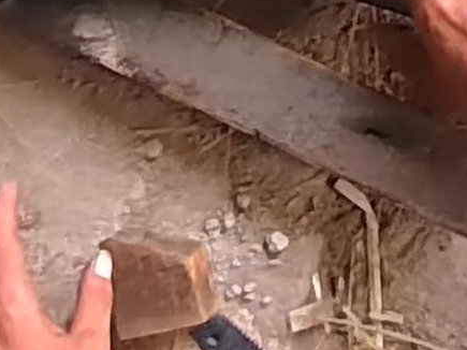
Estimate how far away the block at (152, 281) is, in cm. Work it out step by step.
Edge pixels: (112, 288), (213, 288)
Actual size ≈ 6.6 cm
Size in the image = 213 - 112 = 101 px
Focal length ≈ 800 px
Distance = focal length × actual size / size in the image = 800 × 6.6 / 101 = 52.3 cm
